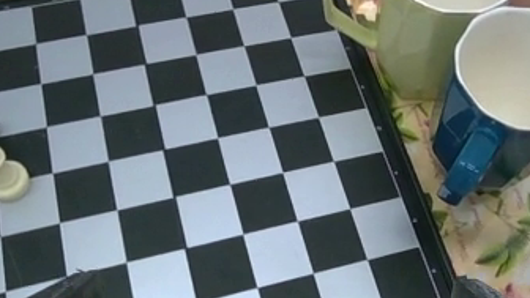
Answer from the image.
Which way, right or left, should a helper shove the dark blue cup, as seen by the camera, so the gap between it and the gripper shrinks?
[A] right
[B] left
[B] left
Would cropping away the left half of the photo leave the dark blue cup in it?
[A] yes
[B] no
[A] yes
